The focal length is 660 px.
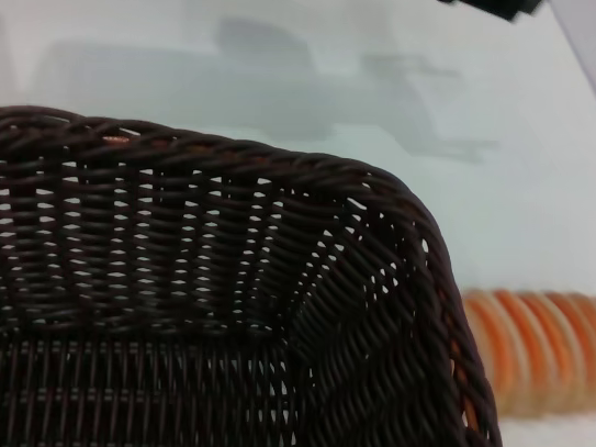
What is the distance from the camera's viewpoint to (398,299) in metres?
0.218

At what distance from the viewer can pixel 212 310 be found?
28.1cm

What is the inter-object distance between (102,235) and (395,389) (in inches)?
4.39

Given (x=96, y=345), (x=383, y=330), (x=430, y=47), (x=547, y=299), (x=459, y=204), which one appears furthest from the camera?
(x=430, y=47)

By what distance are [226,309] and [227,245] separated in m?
0.046

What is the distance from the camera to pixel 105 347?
0.271 metres

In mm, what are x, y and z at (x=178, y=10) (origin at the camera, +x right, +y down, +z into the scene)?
(-75, -134, 423)

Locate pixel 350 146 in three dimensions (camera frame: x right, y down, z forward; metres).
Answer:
(0.032, -0.047, 0.407)

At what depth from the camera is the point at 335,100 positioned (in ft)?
1.404

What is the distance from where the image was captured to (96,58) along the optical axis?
37.3 centimetres

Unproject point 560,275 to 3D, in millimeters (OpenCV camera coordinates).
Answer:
(161, 32, 406)

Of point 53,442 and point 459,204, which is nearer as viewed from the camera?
point 53,442

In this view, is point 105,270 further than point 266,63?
No

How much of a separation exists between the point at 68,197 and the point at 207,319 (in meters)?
0.092

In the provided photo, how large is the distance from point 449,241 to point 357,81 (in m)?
0.130

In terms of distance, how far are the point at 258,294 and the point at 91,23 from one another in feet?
0.683

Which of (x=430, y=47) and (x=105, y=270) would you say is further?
(x=430, y=47)

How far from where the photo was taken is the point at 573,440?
0.336m

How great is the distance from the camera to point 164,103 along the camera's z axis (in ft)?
1.220

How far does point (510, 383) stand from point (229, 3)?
0.299 m

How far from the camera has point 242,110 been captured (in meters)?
0.391

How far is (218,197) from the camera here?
0.224 m

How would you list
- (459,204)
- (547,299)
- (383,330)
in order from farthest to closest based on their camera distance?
(459,204)
(547,299)
(383,330)
